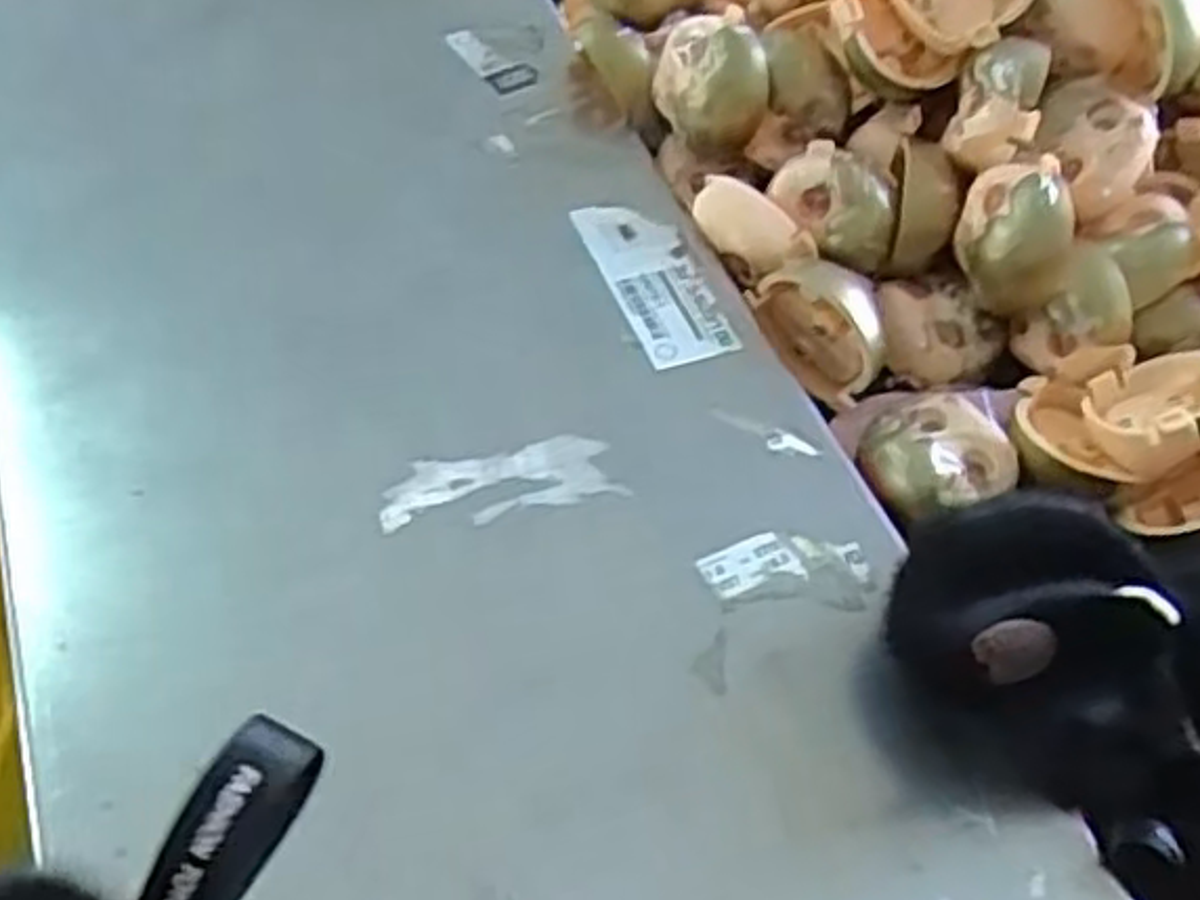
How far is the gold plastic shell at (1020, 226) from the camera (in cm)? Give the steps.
Opposite edges: (1013, 161), (1013, 315)
Real size: about 5.1 cm
Size in the image = 315 - 161 = 154 px
Focal length: about 1240 px
Depth = focal length * real size / size in the image = 1240 * 5.1 / 154 = 41.1 cm
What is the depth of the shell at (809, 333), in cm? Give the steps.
Opposite edges: (782, 265), (867, 391)
Real size: about 5.2 cm
Size in the image = sqrt((867 - 782)^2 + (391 - 265)^2) = 152 px
Depth = focal length * real size / size in the image = 1240 * 5.2 / 152 = 42.4 cm
